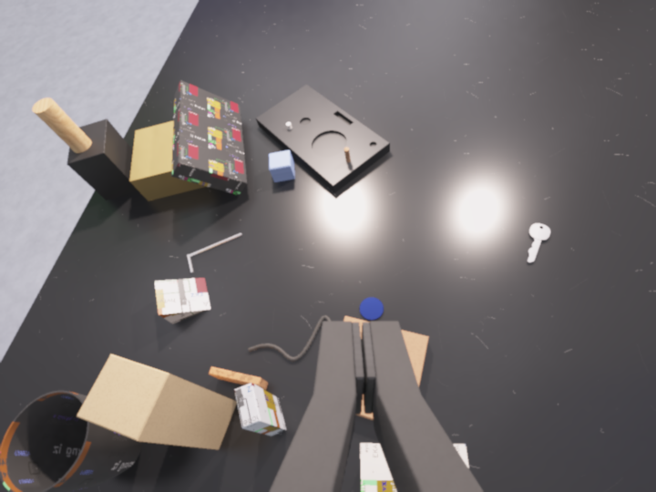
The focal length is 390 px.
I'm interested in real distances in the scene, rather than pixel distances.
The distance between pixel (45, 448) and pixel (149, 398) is 6.1 inches.
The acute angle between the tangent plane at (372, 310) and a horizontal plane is 0°.
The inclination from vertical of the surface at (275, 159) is 90°.
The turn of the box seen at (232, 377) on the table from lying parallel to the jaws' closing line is 13°.
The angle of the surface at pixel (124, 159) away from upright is 0°.
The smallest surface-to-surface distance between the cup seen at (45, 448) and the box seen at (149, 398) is 0.7 inches.
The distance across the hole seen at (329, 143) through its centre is 1.8 inches.
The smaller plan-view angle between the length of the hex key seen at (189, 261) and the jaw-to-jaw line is 22°.
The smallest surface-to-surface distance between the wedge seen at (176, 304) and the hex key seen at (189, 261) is 0.5 inches.
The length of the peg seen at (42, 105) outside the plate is 2.4 inches.
